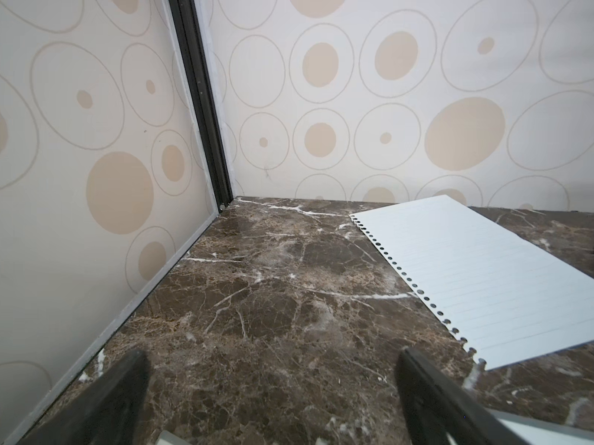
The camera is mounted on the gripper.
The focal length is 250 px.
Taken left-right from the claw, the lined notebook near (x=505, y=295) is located two hundred forty-one millimetres to the right.
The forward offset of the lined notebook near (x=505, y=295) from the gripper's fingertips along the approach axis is one hundred thirty-four millimetres.
